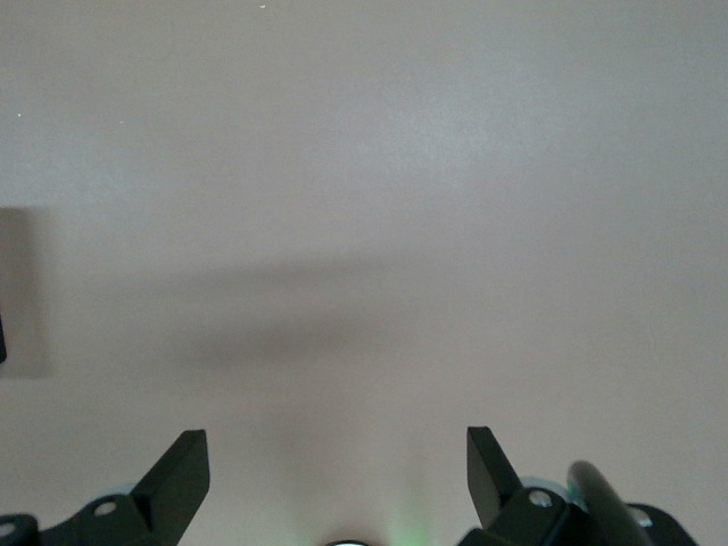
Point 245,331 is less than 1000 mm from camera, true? yes
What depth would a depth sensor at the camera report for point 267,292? 624 mm
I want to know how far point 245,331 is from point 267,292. 68 mm
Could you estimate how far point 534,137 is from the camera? 574 mm
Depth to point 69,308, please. 638 mm
